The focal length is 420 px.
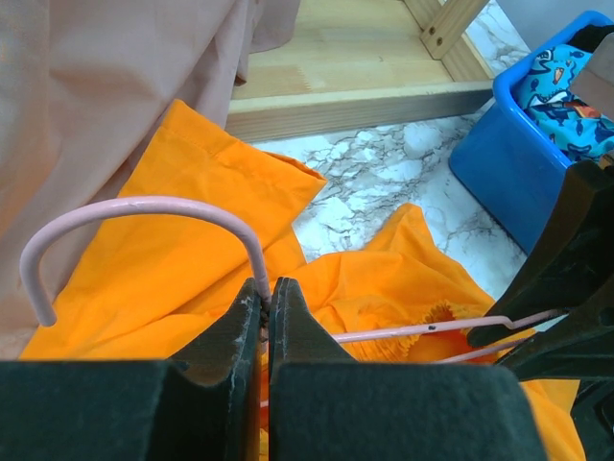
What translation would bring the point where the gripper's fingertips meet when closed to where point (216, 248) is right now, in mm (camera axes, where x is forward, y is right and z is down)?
(180, -60, -6)

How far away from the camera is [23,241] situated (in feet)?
0.81

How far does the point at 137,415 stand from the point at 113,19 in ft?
0.90

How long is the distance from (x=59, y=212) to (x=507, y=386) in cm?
28.7

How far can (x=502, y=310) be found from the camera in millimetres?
235

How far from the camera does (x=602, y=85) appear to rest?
6.09 inches

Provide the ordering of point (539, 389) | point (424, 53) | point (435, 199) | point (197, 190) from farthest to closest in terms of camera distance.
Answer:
point (424, 53) > point (435, 199) > point (539, 389) > point (197, 190)

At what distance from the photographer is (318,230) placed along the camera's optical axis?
422 millimetres

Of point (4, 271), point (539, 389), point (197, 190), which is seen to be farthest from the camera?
point (539, 389)

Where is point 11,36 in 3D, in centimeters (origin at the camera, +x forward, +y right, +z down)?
(13.8, -10.1, -6.6)

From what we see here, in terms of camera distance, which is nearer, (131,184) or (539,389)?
(131,184)

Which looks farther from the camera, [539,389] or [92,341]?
[539,389]

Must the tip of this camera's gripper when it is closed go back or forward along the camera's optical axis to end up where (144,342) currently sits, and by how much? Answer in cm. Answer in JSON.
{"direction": "forward", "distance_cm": 13.3}

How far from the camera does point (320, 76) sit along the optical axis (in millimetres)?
516

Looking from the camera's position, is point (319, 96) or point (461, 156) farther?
point (461, 156)

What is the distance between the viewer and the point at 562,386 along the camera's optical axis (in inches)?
17.50

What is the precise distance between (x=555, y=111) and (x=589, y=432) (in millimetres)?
344

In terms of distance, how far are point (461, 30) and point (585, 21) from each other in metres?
0.17

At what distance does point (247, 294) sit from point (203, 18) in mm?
247

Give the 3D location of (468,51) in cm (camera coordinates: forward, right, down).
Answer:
(60.0, 23.1, -25.6)

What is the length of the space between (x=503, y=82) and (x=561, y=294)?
0.949ft

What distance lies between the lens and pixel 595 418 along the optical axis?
1.500ft

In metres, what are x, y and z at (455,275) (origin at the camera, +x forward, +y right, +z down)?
(0.440, 0.155, 0.047)

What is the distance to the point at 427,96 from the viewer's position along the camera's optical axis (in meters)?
0.51

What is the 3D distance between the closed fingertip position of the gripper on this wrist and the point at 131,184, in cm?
17.7

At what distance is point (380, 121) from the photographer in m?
0.52

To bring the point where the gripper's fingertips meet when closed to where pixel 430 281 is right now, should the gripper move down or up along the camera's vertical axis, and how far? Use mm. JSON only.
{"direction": "down", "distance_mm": 28}
